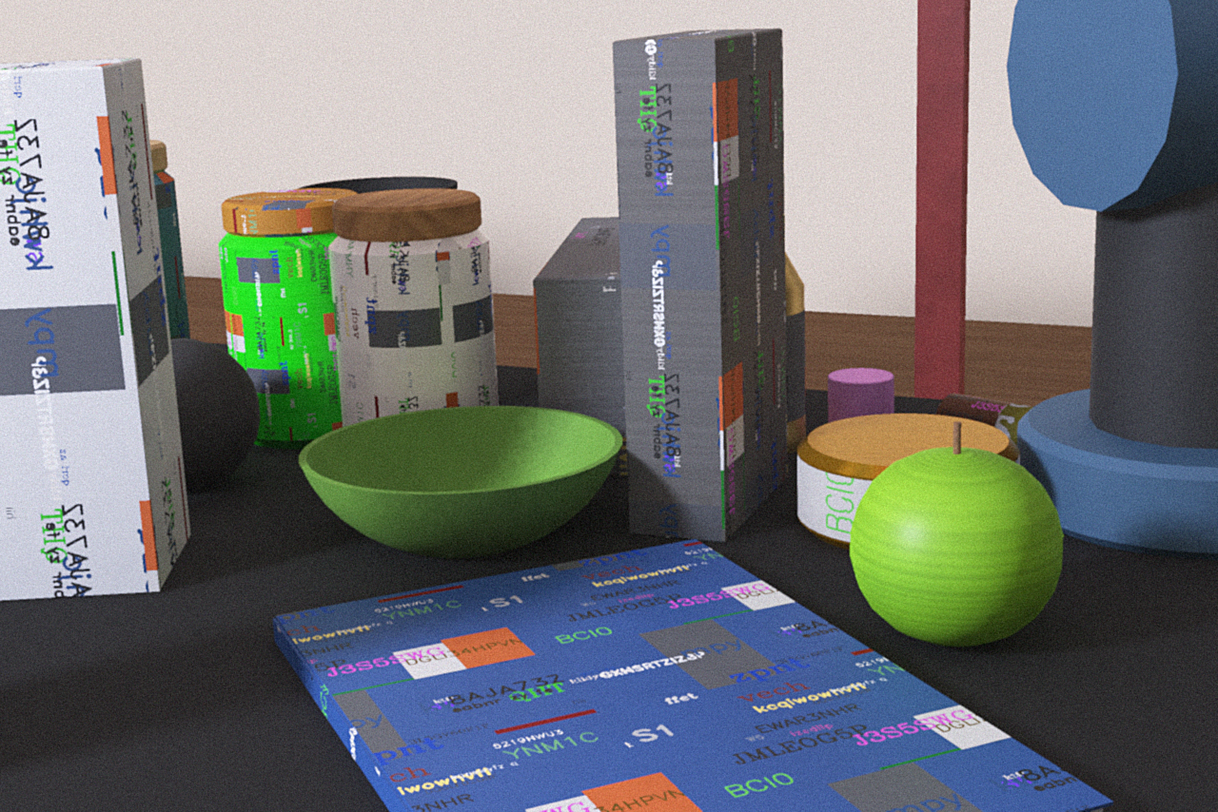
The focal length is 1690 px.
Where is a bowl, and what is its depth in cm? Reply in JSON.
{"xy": [461, 464], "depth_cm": 71.4}
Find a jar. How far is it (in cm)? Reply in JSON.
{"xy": [412, 302], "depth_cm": 71.9}
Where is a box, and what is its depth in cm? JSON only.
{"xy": [701, 277], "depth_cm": 62.6}
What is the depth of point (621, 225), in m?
0.633
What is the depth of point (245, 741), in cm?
49.5
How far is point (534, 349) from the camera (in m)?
5.029
